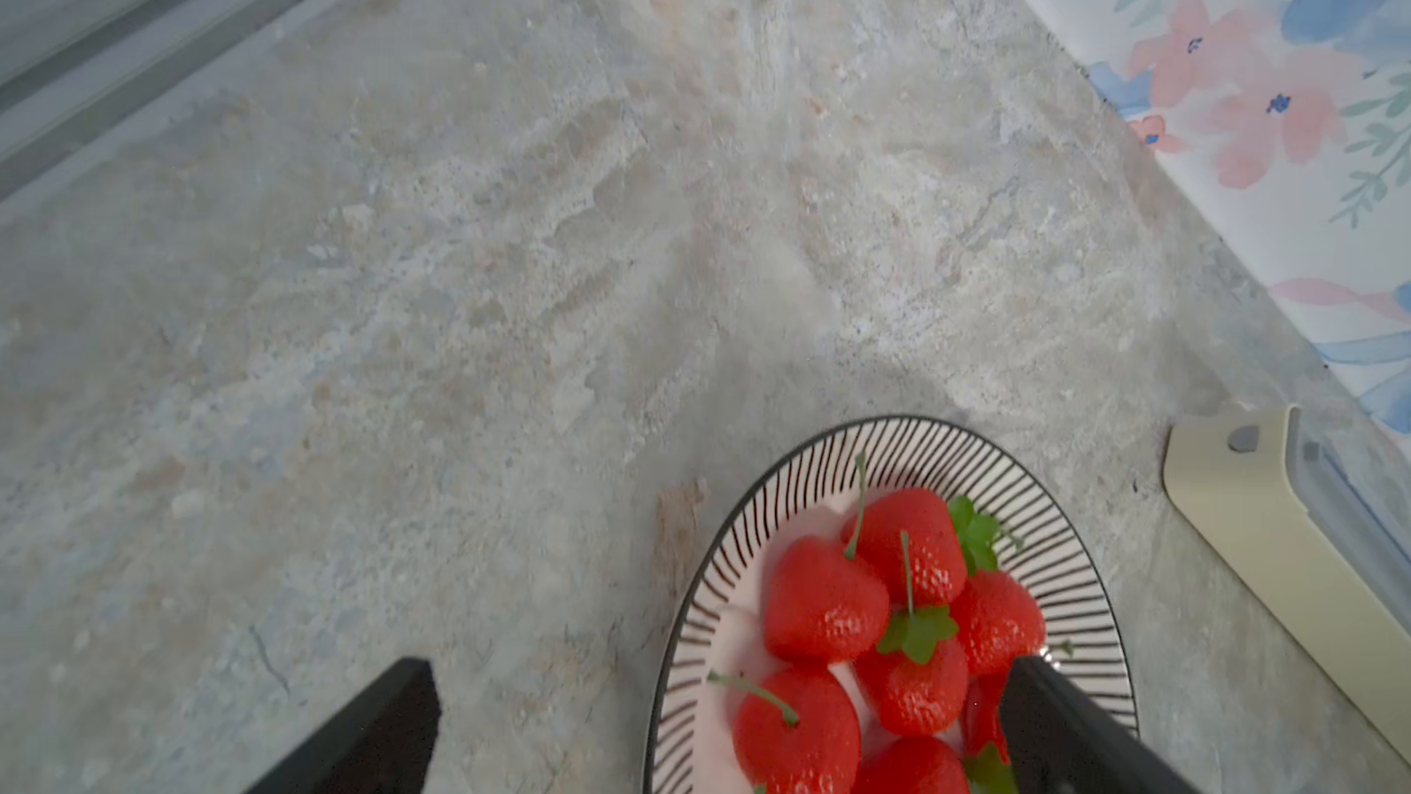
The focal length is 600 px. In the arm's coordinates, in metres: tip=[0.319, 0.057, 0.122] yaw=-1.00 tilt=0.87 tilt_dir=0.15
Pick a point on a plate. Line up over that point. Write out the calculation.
Plate: pixel (922, 452)
Where the gripper would land: (576, 609)
Gap right in the picture ≈ 0.114 m
Gap up in the picture ≈ 0.048 m
Picture right, in the arm's axes = (cos(yaw), sin(yaw)) = (cos(-1.00), sin(-1.00)) = (0.540, -0.841)
Picture up, in the arm's axes = (-sin(yaw), cos(yaw)) = (0.841, 0.540)
Move = gap right · picture right + gap up · picture up = 0.114 · (0.540, -0.841) + 0.048 · (0.841, 0.540) = (0.102, -0.070) m
Goal = tip + move = (0.319, 0.057) + (0.102, -0.070) = (0.421, -0.013) m
Length of the move = √(0.102² + (-0.070)²) = 0.124 m
Already lined up (within 0.02 m)? 0.124 ≥ 0.02, so no
